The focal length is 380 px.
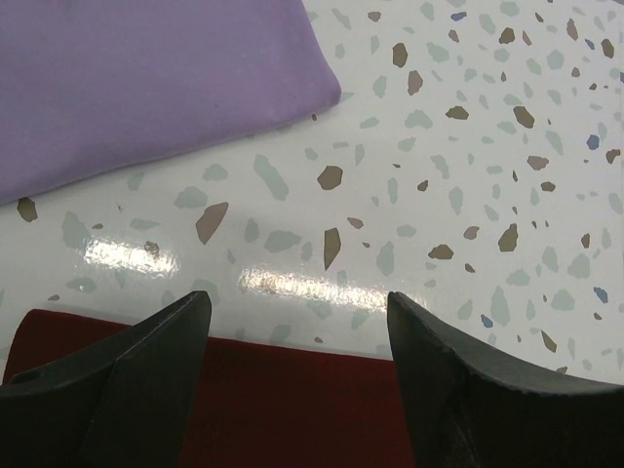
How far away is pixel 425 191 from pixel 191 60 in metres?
0.168

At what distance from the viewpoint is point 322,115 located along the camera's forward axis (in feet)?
0.824

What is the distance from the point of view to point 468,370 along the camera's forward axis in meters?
0.074

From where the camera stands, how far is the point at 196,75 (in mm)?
209

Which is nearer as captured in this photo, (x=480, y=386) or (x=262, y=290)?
(x=480, y=386)

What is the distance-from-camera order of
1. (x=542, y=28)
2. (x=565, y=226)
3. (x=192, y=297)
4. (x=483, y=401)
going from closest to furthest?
(x=483, y=401)
(x=192, y=297)
(x=565, y=226)
(x=542, y=28)

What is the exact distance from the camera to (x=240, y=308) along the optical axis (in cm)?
21.7

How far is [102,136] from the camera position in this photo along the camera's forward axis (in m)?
0.190

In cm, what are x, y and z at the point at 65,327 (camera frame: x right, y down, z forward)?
(-12.5, 4.5, 18.6)

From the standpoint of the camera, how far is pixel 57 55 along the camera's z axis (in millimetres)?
191

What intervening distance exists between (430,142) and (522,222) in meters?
0.092

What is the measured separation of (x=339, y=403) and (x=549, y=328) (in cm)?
16.6

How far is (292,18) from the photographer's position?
0.227m

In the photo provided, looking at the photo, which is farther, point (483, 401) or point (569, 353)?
point (569, 353)

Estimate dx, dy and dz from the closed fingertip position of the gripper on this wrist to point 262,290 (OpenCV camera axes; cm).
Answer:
(-2.4, 0.6, 7.4)

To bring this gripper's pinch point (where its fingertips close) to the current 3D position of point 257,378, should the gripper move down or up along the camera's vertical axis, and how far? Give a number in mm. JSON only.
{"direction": "down", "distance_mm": 54}

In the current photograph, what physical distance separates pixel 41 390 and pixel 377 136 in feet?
0.775

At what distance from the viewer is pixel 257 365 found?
0.212m

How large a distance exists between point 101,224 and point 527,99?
1.049 feet

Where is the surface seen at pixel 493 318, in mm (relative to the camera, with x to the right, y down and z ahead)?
(121, 56, 260)

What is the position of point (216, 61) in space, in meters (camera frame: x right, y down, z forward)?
(-0.058, -0.099, 0.214)

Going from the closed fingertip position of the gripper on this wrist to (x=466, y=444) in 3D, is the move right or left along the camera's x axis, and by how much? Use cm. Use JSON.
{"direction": "right", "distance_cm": 3.7}

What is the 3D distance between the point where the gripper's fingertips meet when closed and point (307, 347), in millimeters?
85

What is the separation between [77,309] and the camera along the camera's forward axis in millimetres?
195

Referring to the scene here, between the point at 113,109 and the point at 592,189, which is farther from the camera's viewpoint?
the point at 592,189

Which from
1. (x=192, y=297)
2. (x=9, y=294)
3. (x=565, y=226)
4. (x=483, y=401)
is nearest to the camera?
(x=483, y=401)

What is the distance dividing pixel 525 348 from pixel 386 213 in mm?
137
